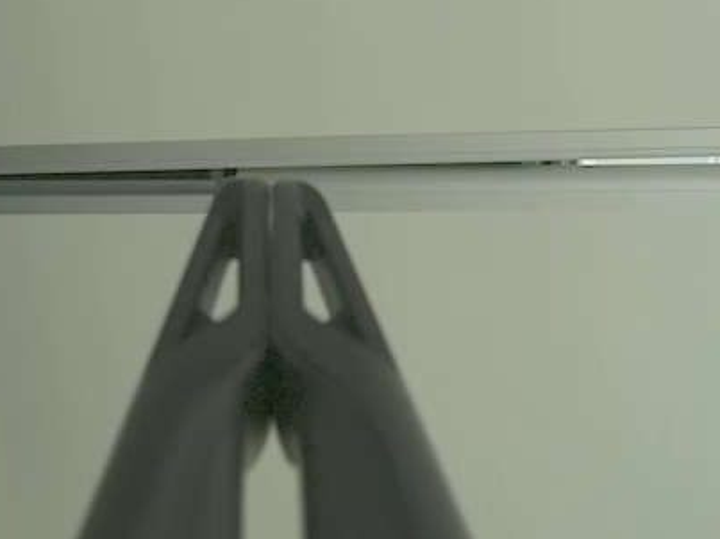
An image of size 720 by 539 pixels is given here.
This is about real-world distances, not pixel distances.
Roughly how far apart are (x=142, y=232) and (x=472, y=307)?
311 mm

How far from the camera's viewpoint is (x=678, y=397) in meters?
0.886

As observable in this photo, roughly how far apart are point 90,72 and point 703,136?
1.694 ft

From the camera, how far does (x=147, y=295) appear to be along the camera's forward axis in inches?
31.46

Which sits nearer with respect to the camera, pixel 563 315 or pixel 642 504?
pixel 563 315

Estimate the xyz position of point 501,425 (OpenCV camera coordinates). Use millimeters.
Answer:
(139, 149, 902)

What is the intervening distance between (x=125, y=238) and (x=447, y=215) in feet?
0.942

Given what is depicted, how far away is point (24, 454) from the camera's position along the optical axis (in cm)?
88.7

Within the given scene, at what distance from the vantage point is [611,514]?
96.0 centimetres

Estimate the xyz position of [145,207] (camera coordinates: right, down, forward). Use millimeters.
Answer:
(-187, -56, 759)

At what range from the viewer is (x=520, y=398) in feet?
2.907

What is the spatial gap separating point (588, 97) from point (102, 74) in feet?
1.318

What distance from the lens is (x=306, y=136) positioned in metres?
0.728

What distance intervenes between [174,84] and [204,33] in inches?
2.04

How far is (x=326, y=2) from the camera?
0.666 metres

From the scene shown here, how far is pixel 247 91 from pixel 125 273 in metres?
0.212

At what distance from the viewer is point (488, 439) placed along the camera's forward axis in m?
0.911

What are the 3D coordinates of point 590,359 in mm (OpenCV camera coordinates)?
(218, 81, 863)

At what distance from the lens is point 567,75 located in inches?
28.21
